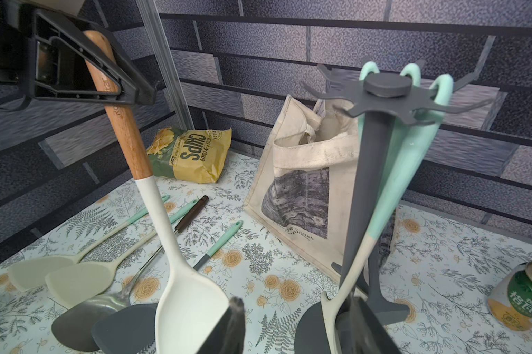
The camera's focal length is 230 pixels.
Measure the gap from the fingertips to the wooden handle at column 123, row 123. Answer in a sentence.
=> Distance from the claw tips to the wooden handle at column 123, row 123 is estimated at 0.232m.
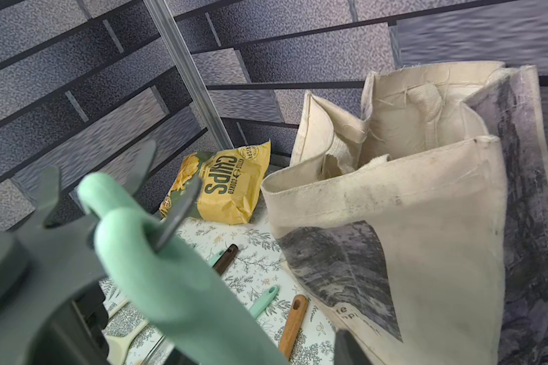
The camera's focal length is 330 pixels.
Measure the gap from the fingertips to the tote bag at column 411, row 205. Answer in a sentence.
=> Distance from the claw tips to the tote bag at column 411, row 205 is estimated at 0.173m.
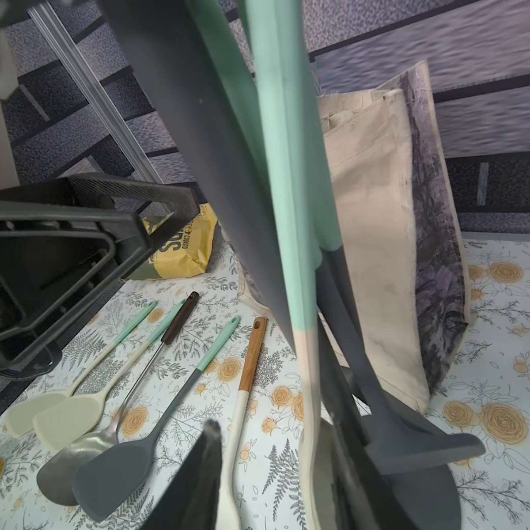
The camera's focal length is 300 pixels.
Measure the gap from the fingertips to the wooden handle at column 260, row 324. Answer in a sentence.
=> Distance from the claw tips to the wooden handle at column 260, row 324 is estimated at 0.412m.
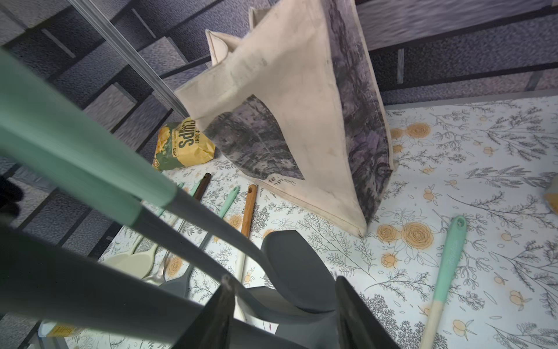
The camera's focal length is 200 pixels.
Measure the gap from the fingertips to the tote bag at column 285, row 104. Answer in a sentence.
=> Distance from the claw tips to the tote bag at column 285, row 104 is estimated at 0.194m.
